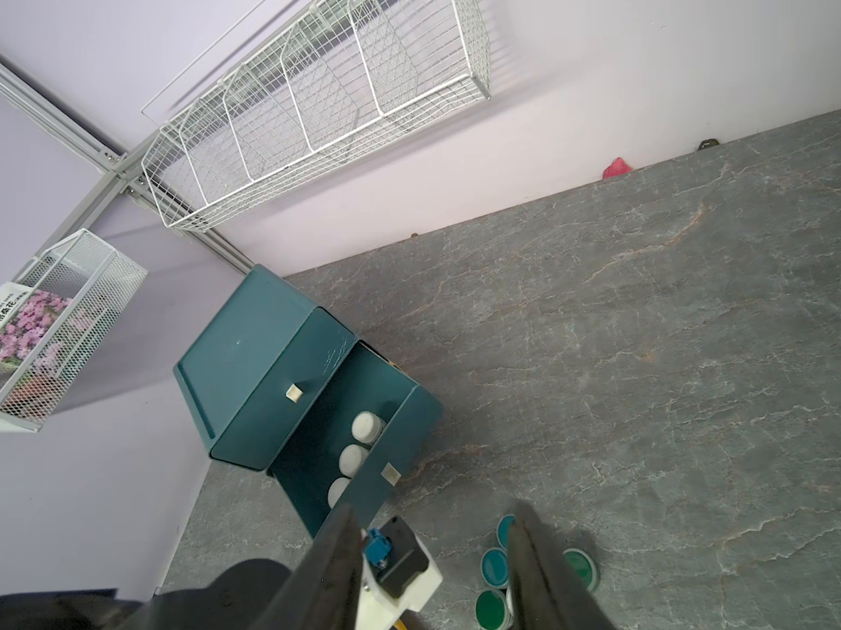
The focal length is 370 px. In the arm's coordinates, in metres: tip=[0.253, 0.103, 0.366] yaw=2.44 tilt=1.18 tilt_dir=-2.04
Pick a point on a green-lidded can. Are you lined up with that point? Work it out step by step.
Green-lidded can: at (491, 608)
Spot straight below the gripper: (612, 598)
Error right in the picture: about -0.111 m
Error up in the picture: about -0.008 m
Picture right, in the arm's axes = (cos(yaw), sin(yaw)) = (cos(2.44), sin(2.44)) = (-0.764, 0.645)
Picture up, in the arm's axes = (-sin(yaw), cos(yaw)) = (-0.645, -0.764)
Move = error right * picture right + error up * picture up = -0.111 * (-0.764, 0.645) + (-0.008) * (-0.645, -0.764) = (0.090, -0.065) m
Target = tip + move = (0.253, 0.103) + (0.090, -0.065) = (0.343, 0.038) m
Length of the move = sqrt(0.090^2 + (-0.065)^2) = 0.111 m
Lined up (within 0.02 m)? 0.111 >= 0.02, so no
